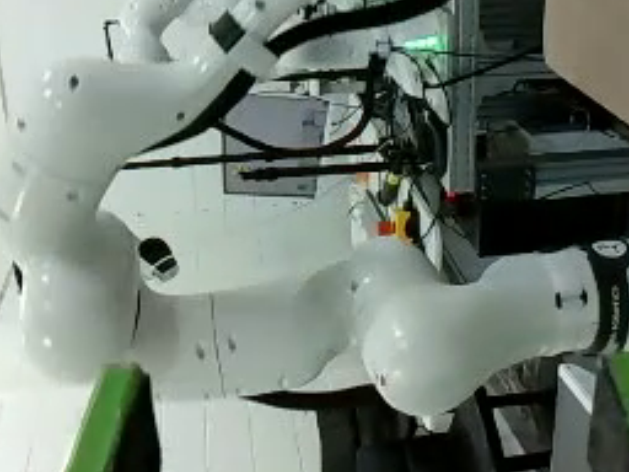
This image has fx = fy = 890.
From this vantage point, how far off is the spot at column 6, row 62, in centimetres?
Estimated at 429.1 cm.

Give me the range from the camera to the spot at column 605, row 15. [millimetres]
It's 823 mm away.

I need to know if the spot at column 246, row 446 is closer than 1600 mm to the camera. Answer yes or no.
no

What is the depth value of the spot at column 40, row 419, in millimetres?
I'd estimate 3271 mm.

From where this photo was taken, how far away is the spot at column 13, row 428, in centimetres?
319.6 cm, roughly.

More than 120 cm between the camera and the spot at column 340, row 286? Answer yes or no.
no

